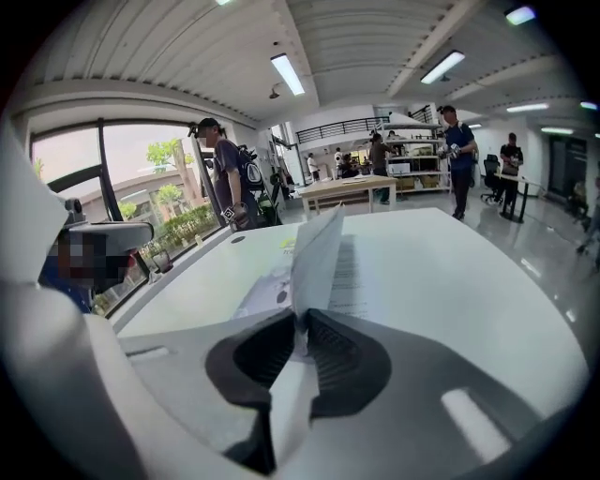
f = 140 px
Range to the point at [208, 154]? Approximately 7 ft.
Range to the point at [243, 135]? Approximately 9 ft.
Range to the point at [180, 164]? Approximately 6 ft.
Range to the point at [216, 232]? Approximately 8 ft.
